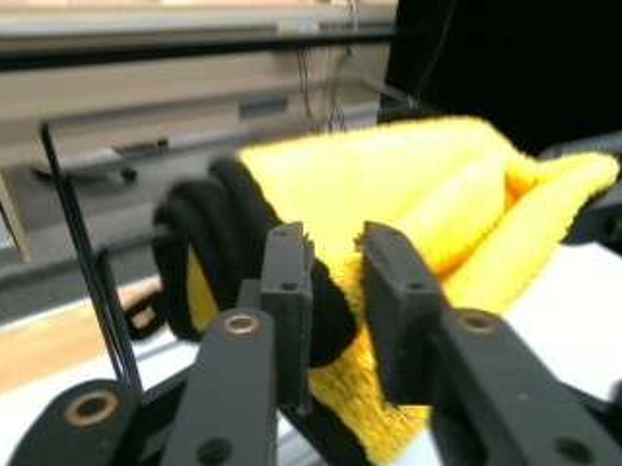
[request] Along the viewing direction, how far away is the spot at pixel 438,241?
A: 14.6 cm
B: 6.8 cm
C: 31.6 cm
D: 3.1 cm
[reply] A
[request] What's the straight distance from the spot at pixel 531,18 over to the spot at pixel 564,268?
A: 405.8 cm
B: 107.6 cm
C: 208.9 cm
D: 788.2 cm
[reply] B
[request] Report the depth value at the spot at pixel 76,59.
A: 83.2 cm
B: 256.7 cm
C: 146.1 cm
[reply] A
